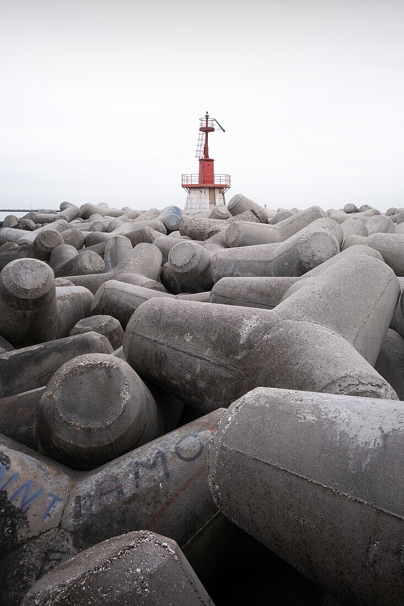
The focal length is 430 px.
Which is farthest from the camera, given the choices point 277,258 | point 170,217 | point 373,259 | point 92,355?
point 170,217

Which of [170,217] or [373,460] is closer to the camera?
[373,460]

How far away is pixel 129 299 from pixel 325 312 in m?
1.79

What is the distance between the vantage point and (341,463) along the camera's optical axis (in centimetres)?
104

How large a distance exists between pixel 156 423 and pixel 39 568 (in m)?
0.75

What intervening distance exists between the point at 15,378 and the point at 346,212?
9453mm

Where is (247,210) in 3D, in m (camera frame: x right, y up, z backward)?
(0.75, 1.53, -7.13)

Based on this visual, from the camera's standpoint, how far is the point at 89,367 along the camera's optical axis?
68.9 inches

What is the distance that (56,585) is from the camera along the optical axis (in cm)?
95

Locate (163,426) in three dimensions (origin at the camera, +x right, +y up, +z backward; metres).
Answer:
(-0.19, -0.59, -2.08)

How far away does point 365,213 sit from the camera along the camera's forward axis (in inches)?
323

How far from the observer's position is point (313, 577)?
110cm

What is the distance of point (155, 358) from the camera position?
6.82 feet

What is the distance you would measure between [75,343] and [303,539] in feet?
5.90

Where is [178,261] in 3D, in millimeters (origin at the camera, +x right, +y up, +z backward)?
(-206, 356, -3754)

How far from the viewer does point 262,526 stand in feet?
3.78

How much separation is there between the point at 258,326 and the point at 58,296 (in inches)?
82.7

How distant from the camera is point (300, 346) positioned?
5.58ft

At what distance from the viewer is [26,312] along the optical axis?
2.93m

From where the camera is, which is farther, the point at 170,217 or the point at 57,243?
the point at 170,217

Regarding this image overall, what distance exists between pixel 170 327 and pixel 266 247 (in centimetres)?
194

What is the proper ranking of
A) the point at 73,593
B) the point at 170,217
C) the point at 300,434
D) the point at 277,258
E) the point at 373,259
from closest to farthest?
the point at 73,593
the point at 300,434
the point at 373,259
the point at 277,258
the point at 170,217

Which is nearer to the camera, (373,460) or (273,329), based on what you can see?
(373,460)
